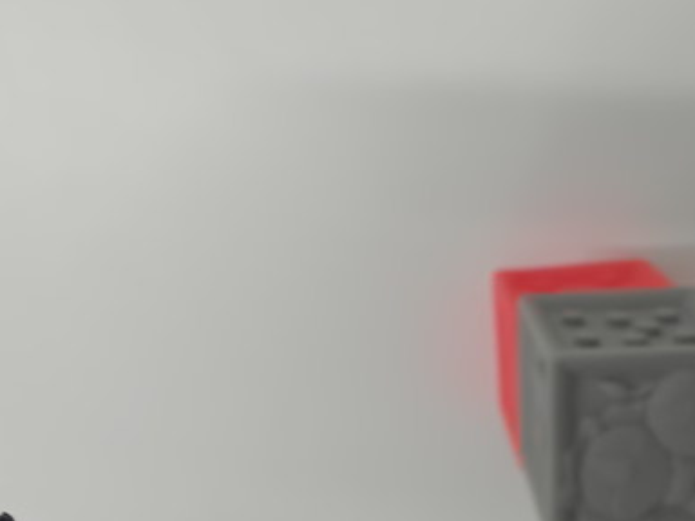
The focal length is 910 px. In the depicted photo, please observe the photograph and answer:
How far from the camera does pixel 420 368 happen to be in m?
0.332

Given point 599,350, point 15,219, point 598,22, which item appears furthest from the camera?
point 15,219

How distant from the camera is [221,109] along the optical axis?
31.4 centimetres

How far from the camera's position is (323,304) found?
12.92 inches

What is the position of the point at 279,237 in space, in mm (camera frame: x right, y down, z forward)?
(-24, -8, 323)

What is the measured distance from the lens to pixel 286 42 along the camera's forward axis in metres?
0.308

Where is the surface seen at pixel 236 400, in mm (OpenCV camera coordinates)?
(-41, 52, 338)

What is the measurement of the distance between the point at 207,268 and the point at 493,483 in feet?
0.438

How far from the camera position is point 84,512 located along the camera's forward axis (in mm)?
351

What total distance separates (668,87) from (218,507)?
22.3 centimetres

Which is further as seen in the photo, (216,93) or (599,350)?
(216,93)

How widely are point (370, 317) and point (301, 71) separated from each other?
8.8 centimetres

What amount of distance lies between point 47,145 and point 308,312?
104 mm

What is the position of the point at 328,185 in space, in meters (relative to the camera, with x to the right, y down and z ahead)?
(-0.006, -0.026, 0.318)

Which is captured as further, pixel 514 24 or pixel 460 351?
pixel 460 351

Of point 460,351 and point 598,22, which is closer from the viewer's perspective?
point 598,22

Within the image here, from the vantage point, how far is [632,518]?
8.98 inches

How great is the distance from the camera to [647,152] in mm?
310

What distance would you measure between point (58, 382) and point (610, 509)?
205 mm

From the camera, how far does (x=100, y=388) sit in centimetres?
33.9

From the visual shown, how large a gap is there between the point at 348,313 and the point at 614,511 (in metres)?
0.130

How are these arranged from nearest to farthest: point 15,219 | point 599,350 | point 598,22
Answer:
point 599,350, point 598,22, point 15,219

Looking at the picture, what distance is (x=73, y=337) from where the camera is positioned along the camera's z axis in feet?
1.099
